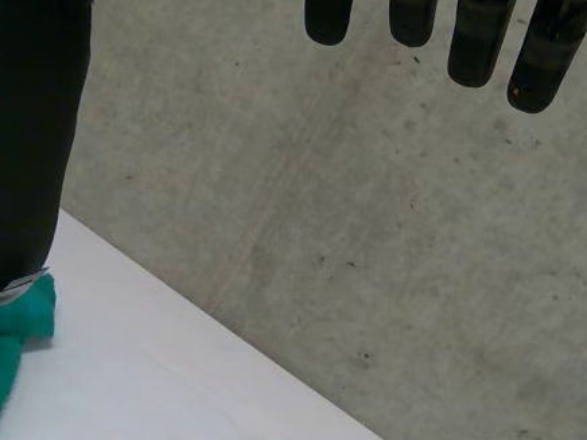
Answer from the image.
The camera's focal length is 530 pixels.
(1) How far does the camera sit from the point at (349, 347)? Answer in inches. A rough figure will do. Answer in JSON.
Solution: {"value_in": 27}
(2) i need the depth for the point at (399, 50)
Answer in inches. A rough figure will do. Answer in JSON.
Solution: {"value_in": 26}
(3) Where along the depth axis is the point at (539, 273), counting from the camera? Answer in inches. A rough figure will do. Answer in JSON.
Solution: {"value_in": 24}
(4) If you measured from the camera, would the point at (247, 273) or the point at (333, 428) be closer? Answer in JSON.
Solution: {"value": "point at (333, 428)"}
(5) Please verify whether the lens is less than 20in from the point at (432, 384). Answer in JSON.
Solution: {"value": false}
